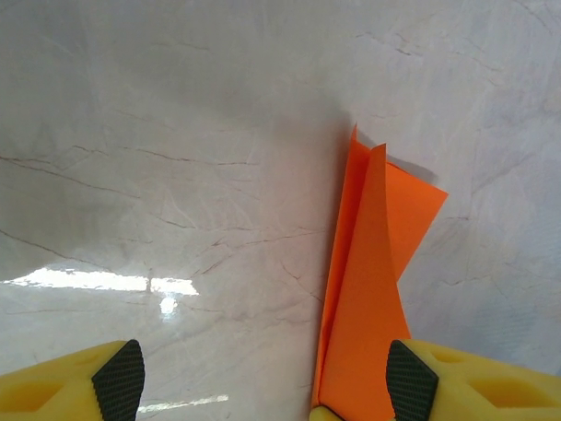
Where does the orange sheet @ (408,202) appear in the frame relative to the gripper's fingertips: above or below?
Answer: above
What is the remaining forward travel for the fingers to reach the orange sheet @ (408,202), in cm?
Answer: 10.5 cm
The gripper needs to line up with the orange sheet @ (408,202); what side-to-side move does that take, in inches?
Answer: 3.0 in right
